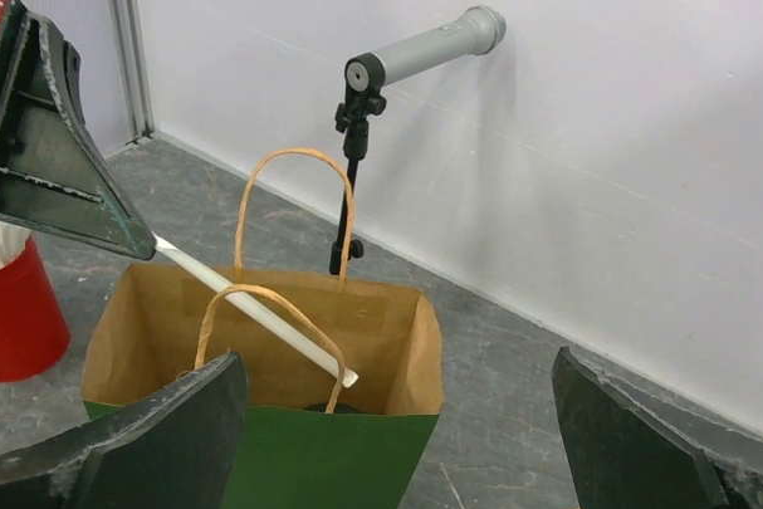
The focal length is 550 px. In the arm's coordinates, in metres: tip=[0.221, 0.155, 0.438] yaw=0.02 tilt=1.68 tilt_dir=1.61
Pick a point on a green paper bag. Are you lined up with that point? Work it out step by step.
Green paper bag: pixel (323, 465)
Going straight down, the gripper lands: below the picture
Gap right in the picture ~ -0.012 m
Gap up in the picture ~ 0.095 m
Picture right, in the arm's axes = (cos(yaw), sin(yaw)) = (cos(0.02), sin(0.02)) = (1.000, 0.020)
Picture up, in the arm's axes = (-sin(yaw), cos(yaw)) = (-0.020, 1.000)
Move = gap right * picture right + gap up * picture up = -0.012 * (1.000, 0.020) + 0.095 * (-0.020, 1.000) = (-0.014, 0.095) m
Goal = tip + move = (0.221, 0.155) + (-0.014, 0.095) = (0.207, 0.250) m
Length of the move = sqrt((-0.014)**2 + 0.095**2) = 0.096 m
Lined up (within 0.02 m)? 0.096 >= 0.02, so no
